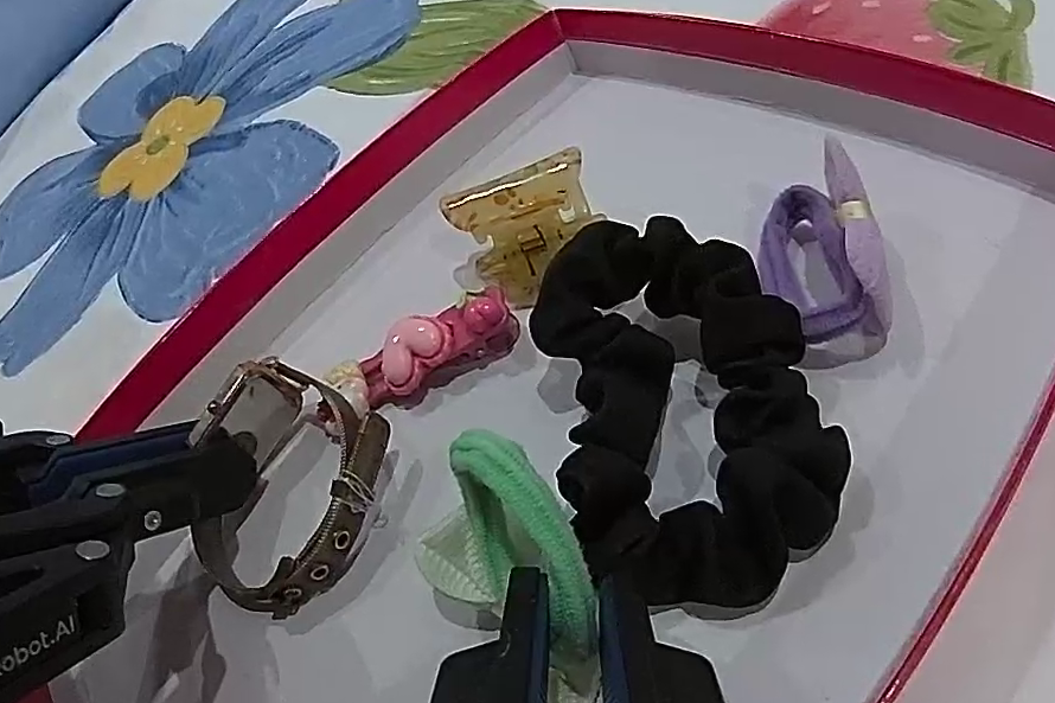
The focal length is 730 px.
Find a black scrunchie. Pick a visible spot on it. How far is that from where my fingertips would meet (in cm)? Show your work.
Where the fingertips would meet: pixel (564, 601), depth: about 12.9 cm
Black scrunchie: pixel (784, 467), depth: about 12.6 cm
Ahead = object depth - fingertip depth = 12.6 - 12.9 = -0.3 cm
Right of the fingertips: about 3.9 cm
Down from the fingertips: about -2.4 cm
Distance = sqrt(ahead^2 + right^2 + down^2) = sqrt((-0.3)^2 + 3.9^2 + (-2.4)^2) = 4.6 cm
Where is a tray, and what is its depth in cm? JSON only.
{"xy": [1002, 195], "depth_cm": 16.2}
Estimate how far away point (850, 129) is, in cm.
19.4
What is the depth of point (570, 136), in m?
0.234
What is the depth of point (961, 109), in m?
0.165
